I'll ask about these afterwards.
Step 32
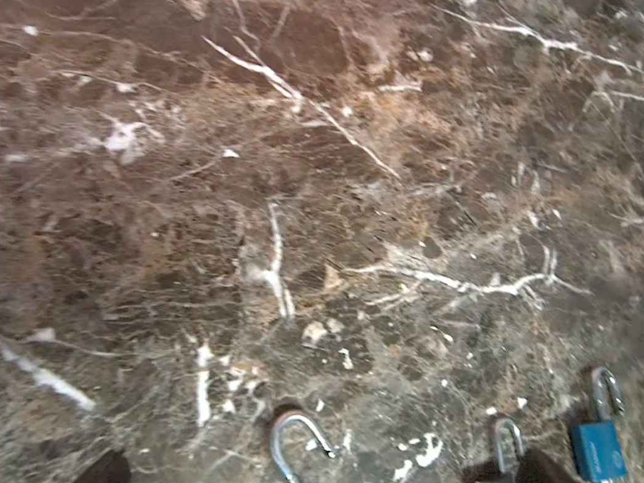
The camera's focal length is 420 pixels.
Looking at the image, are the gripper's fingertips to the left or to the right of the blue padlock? Left.
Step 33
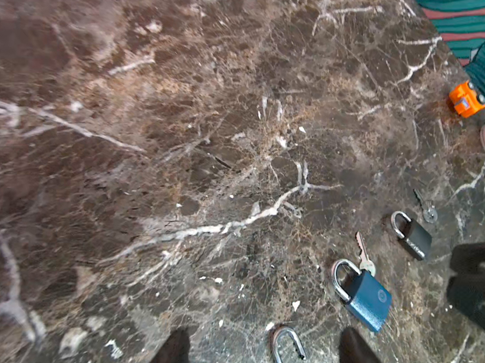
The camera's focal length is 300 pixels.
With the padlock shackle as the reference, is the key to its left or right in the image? Right.
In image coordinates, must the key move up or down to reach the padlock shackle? Down.
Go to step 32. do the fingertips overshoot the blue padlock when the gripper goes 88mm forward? No.
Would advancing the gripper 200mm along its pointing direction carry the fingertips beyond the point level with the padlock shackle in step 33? Yes.
